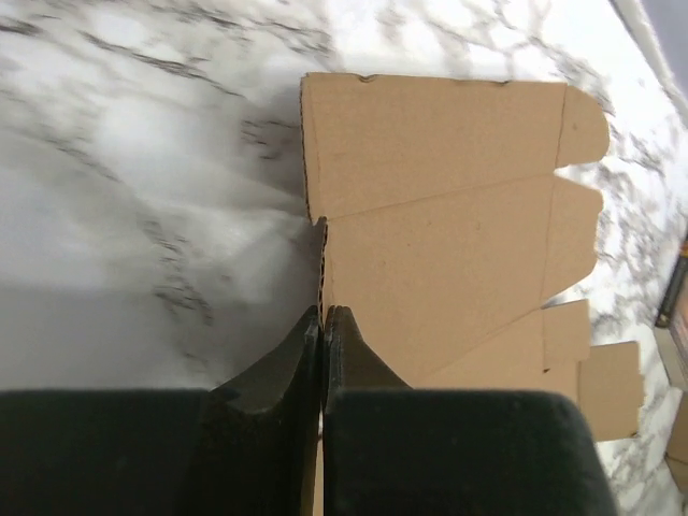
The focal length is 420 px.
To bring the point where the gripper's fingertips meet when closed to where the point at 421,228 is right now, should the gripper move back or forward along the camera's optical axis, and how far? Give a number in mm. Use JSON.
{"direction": "forward", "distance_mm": 49}

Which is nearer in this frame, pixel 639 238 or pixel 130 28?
pixel 130 28

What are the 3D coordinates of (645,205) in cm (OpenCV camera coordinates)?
(28.8, -5.6, 40.3)

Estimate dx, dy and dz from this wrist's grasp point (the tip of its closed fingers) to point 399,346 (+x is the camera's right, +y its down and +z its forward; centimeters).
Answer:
(3.2, 2.1, 5.2)

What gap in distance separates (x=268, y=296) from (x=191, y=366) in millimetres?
36

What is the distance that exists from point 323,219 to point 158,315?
71mm

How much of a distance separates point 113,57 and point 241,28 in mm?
44

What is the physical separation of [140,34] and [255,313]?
9.7 cm

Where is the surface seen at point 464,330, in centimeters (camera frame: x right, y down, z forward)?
(6.5, 3.7, 23.2)

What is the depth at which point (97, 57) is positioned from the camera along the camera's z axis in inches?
4.71

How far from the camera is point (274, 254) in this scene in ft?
0.525

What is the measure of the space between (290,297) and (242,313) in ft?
0.068

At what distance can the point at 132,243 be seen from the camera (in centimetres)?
13.0

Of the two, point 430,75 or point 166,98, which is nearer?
point 166,98

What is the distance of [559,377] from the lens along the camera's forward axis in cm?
31.2

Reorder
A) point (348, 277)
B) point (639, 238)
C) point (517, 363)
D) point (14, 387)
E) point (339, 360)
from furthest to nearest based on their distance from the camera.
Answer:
point (639, 238)
point (517, 363)
point (348, 277)
point (14, 387)
point (339, 360)

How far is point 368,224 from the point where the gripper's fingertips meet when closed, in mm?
48

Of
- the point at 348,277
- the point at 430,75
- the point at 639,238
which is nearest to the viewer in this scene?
the point at 348,277

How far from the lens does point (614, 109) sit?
34.0 cm

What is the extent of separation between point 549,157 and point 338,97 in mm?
160

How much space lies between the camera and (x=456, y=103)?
0.198 metres

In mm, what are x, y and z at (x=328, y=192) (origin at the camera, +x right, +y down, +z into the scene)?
(-8, -27, 162)

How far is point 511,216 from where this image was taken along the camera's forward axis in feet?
0.796

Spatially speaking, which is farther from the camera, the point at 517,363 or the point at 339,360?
the point at 517,363

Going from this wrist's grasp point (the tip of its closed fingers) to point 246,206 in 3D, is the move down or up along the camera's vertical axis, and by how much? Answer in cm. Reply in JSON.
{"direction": "up", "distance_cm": 3.9}

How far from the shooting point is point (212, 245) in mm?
145

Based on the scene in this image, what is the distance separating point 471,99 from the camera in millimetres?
203
